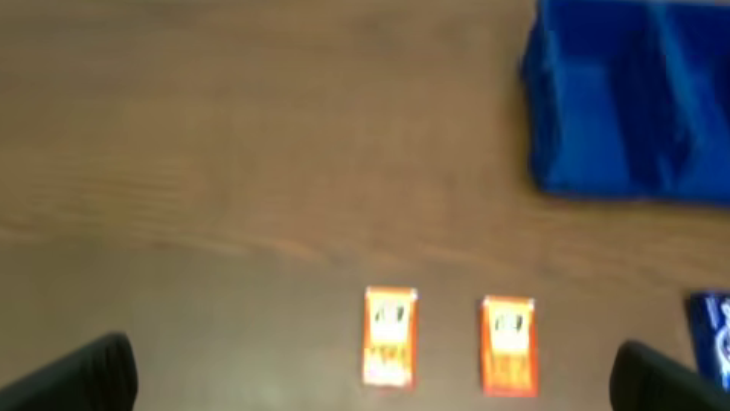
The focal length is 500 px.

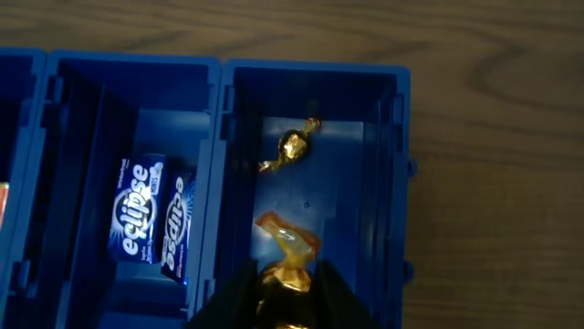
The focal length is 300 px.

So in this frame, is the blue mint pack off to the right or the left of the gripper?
left
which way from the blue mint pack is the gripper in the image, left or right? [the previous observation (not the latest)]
left
